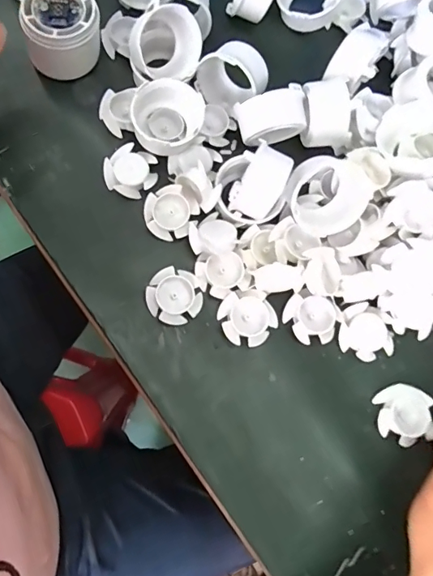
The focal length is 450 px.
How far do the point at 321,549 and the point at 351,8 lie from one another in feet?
1.418

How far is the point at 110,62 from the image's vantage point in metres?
0.360

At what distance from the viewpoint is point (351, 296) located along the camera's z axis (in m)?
0.353

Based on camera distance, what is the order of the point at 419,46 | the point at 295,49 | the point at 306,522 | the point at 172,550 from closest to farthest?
the point at 306,522, the point at 419,46, the point at 295,49, the point at 172,550

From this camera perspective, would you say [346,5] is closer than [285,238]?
No

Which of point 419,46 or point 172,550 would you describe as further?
point 172,550

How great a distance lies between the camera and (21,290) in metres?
0.520

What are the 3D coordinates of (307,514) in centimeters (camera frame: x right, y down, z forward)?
(5.8, 15.2, 33.4)

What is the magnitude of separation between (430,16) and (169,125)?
21.5cm

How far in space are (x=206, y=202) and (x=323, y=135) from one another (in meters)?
0.103

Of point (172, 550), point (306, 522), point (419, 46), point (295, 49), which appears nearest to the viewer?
point (306, 522)

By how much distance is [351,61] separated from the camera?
1.160 ft

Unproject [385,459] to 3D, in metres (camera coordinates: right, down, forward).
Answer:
(0.115, 0.118, 0.352)

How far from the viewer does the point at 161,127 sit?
361 millimetres

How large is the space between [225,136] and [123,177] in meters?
0.094

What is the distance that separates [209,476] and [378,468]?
4.73 inches

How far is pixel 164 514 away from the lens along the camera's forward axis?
0.523 m

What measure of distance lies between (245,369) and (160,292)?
0.084m

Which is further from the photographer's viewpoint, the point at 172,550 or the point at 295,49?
the point at 172,550

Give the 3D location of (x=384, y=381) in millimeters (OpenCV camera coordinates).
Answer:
(119, 66, 360)

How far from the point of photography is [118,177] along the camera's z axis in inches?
12.97

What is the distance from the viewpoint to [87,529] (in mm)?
473

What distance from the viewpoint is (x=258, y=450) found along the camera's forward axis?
337 millimetres
